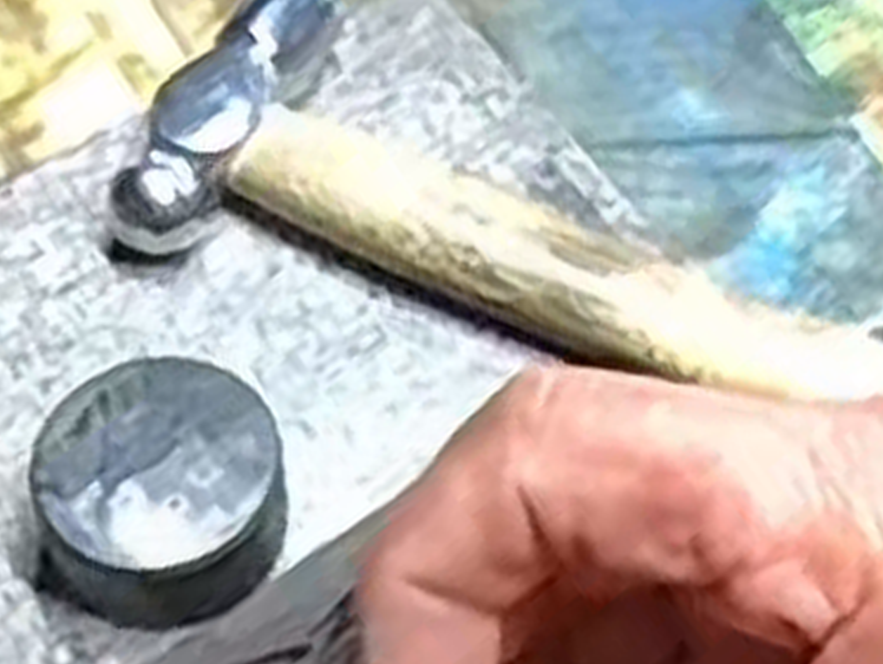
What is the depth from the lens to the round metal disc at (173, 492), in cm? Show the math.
Opposite edges: (159, 356), (157, 629)
Actual size parallel to the image plane ≈ 4.3 cm
Size in pixels = √((159 - 157)² + (629 - 356)²) = 273 px
Focal length ≈ 1840 px
Distance from the camera = focal length × actual size / size in pixels = 1840 × 4.3 / 273 = 29.0 cm
